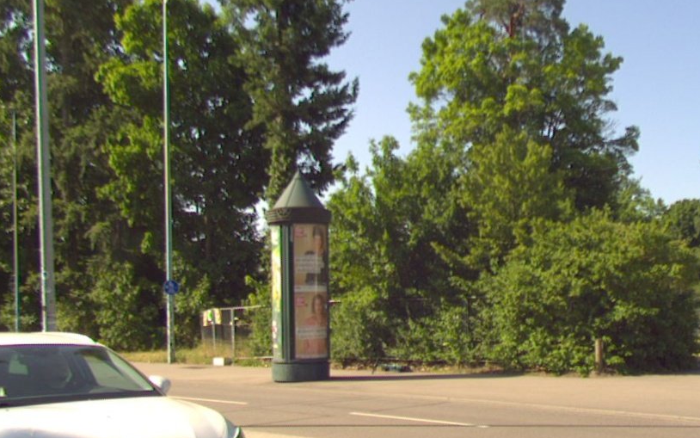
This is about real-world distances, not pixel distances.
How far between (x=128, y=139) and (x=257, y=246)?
7.10m

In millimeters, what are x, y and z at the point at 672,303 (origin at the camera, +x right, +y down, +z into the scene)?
(8502, 2111, 21837)

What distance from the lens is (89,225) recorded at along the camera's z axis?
4272 centimetres

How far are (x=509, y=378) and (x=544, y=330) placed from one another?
1545 mm

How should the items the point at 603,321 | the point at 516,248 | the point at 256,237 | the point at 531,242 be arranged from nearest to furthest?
1. the point at 603,321
2. the point at 531,242
3. the point at 516,248
4. the point at 256,237

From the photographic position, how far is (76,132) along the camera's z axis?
46.0 m

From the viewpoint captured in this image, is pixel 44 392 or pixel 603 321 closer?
pixel 44 392

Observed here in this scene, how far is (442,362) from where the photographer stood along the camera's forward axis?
24.4 metres

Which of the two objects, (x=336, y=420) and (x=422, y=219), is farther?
(x=422, y=219)

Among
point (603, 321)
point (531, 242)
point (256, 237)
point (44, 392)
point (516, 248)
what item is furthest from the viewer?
point (256, 237)

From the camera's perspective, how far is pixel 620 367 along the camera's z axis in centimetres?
2055

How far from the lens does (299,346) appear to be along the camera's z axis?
2199 cm

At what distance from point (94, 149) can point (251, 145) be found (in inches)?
266

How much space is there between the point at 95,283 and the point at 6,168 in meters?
7.07

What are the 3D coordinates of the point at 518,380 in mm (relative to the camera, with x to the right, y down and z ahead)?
(4292, 3953, 21174)

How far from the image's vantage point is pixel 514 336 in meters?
22.7

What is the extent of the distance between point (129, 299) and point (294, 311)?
61.0 ft

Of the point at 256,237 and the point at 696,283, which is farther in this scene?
the point at 256,237

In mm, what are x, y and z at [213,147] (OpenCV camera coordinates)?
(-6009, -3044, 39649)

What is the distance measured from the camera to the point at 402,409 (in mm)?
15628

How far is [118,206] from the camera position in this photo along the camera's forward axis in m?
41.5

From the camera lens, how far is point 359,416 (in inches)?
571

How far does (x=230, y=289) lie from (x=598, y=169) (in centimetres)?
2147
